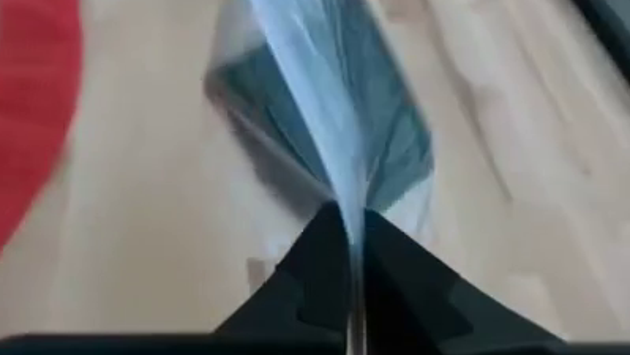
**Question:** At what distance from the camera does point (x=187, y=308) appear? I need it in inches. Digits only.
**Answer:** 9.7

**Question:** Can you measure point (x=483, y=98) to point (x=193, y=104)? I need it in inches. Digits only.
**Answer:** 8.7

**Question:** 20 inches: is point (x=193, y=104) farther than that from the camera? Reply YES or NO.
**Answer:** NO.

**Question:** What is the Euclidean distance between point (x=187, y=308) and point (x=119, y=122)? I need it in inches. Digits only.
**Answer:** 4.6

**Question:** What's the depth of point (x=232, y=229) in this frame? I need it in inches. Digits only.
**Answer:** 10.8

**Question:** Is the camera more than 9 inches away from point (x=622, y=26)? Reply YES or NO.
**Answer:** YES.

**Question:** So how far away from us is point (x=624, y=98) in this picture? I need it in inches. Digits only.
**Answer:** 17.4

**Question:** Using depth, how far is point (x=232, y=229) from point (x=622, y=26)? I need it in inches. Digits only.
**Answer:** 17.1

